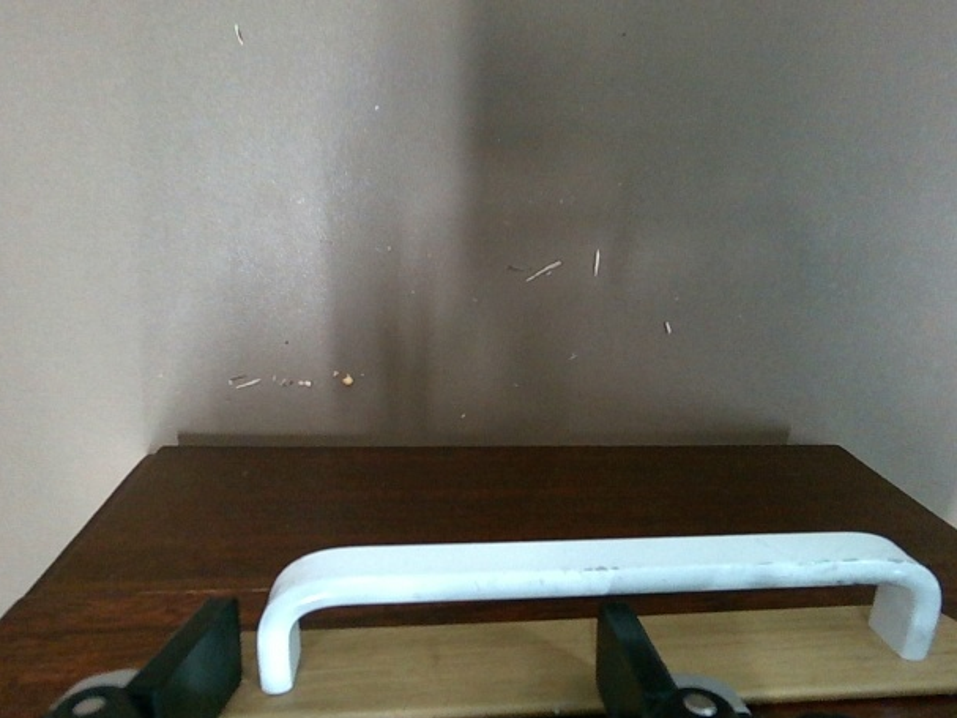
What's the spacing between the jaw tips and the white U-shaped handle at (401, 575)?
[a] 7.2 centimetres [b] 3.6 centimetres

b

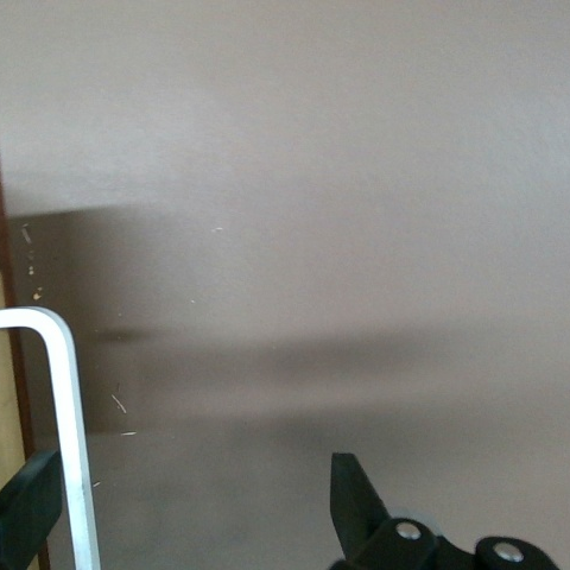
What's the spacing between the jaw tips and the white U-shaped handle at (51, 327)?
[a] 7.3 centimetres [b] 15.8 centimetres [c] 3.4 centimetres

a

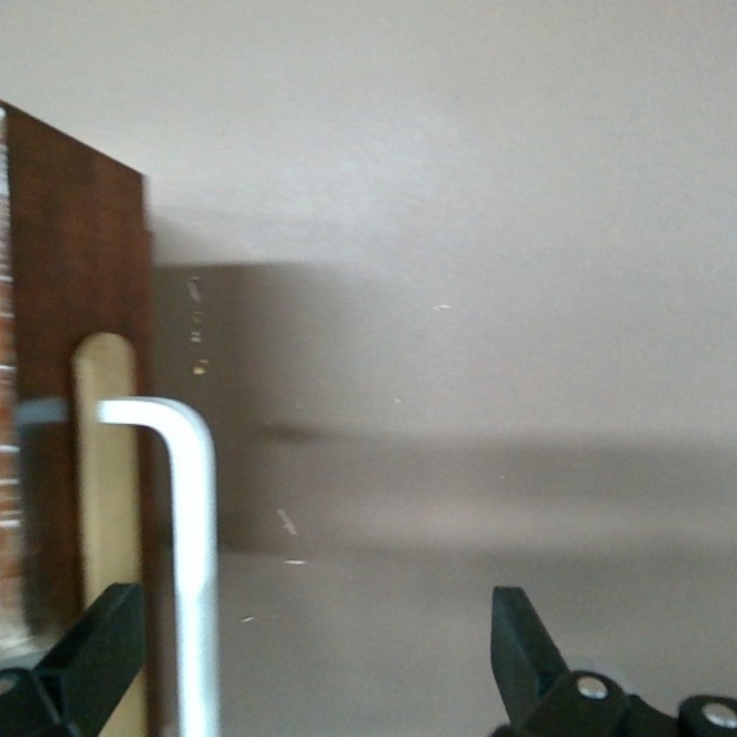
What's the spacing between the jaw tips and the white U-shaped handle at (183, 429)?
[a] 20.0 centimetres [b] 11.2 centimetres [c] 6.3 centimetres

c

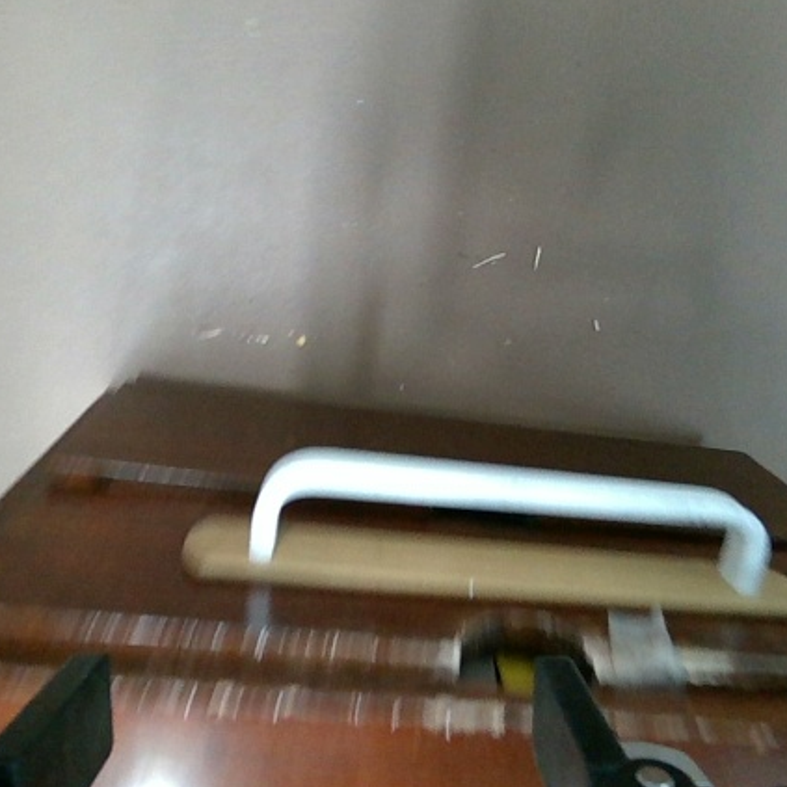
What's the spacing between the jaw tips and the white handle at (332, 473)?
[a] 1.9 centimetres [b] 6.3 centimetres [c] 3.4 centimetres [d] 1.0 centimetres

b

